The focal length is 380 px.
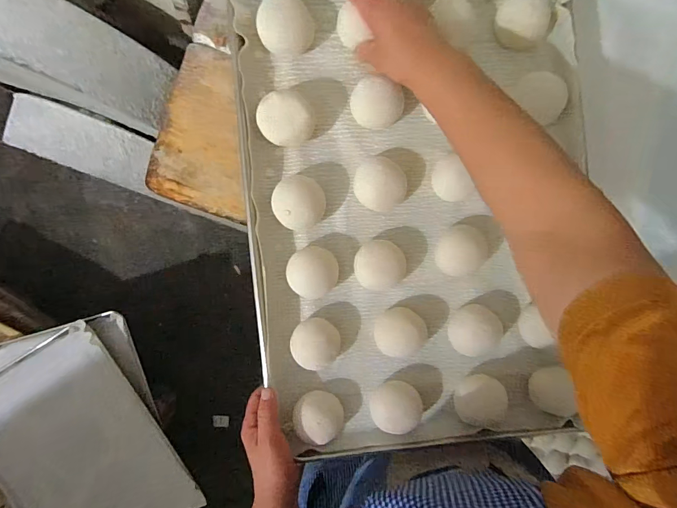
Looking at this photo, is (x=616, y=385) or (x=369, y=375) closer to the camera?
(x=616, y=385)

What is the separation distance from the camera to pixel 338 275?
47.0 centimetres

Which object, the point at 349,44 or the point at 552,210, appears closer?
the point at 552,210

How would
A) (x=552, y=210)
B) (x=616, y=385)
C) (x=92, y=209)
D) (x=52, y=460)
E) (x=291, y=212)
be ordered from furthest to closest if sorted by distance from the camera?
(x=92, y=209) > (x=52, y=460) > (x=291, y=212) > (x=552, y=210) > (x=616, y=385)

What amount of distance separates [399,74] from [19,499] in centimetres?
132.5

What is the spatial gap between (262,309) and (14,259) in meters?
1.257

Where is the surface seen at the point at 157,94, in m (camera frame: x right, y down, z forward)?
(-0.290, -0.255, 0.619)

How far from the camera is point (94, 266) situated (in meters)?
1.234

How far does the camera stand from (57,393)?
3.160 ft

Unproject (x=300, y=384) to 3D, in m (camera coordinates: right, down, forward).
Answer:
(-0.046, 0.163, 0.461)

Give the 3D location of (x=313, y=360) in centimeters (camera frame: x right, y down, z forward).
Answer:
(-2.9, 12.5, 43.5)

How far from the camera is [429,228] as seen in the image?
1.568 feet

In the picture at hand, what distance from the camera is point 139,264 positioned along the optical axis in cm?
129.9

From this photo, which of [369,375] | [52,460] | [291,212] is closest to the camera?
[291,212]

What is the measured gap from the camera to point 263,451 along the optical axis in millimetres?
409

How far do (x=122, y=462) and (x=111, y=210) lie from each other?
784 millimetres

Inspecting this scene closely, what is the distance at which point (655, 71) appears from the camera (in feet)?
1.749

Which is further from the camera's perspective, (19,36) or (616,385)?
(19,36)

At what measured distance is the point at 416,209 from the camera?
0.482 metres

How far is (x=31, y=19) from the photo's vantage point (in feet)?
1.700

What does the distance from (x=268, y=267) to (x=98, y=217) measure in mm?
1142

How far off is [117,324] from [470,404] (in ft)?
2.902

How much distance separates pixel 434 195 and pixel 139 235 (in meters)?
1.141
